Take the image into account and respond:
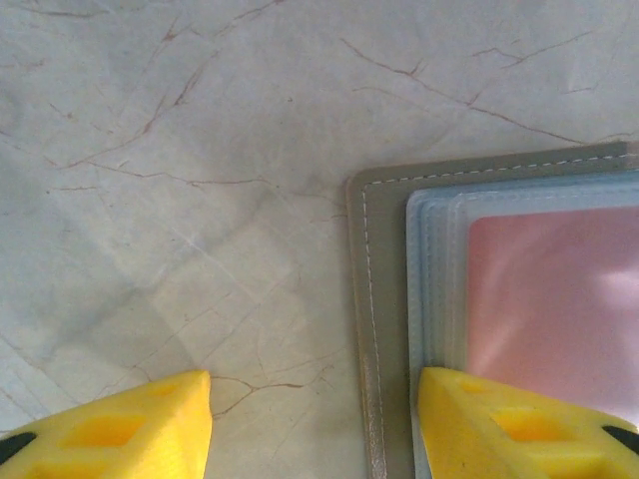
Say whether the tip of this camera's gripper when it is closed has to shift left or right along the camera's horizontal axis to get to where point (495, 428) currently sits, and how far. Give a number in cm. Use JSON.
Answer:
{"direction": "right", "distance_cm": 2.9}

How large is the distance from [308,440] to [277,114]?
80 millimetres

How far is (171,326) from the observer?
0.089 m

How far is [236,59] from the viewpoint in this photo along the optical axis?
0.079m

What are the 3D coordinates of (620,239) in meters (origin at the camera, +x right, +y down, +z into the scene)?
(0.070, 0.000, 0.089)

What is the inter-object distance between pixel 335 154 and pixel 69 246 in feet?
0.199

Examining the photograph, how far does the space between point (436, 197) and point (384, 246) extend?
0.052 feet

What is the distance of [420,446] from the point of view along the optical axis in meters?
0.101

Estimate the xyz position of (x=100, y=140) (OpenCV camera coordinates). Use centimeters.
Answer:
(-4.4, -2.1, 7.9)

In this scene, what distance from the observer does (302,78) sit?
8.1 cm

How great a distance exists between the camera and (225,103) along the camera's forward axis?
0.080 meters

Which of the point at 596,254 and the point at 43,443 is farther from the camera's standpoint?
the point at 596,254

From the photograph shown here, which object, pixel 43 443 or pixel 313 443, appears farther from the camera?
pixel 313 443

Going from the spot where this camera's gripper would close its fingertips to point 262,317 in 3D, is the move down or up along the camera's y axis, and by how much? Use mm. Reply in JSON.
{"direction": "up", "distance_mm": 17}

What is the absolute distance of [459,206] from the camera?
0.084m

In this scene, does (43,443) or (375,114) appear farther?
(375,114)

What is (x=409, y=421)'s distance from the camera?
9.9 cm

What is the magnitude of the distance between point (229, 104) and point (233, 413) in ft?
0.237

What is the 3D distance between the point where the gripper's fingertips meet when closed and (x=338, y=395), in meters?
0.008

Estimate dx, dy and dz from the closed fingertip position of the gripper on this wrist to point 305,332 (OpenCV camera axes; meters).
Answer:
(-0.003, -0.013, 0.000)

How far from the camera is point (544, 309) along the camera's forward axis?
0.300ft

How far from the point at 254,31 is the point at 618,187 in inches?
3.35

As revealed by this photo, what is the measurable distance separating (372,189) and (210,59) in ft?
0.141

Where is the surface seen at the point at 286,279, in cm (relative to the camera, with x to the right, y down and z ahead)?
(-0.6, 0.9, 9.0)

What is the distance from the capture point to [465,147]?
0.087 m
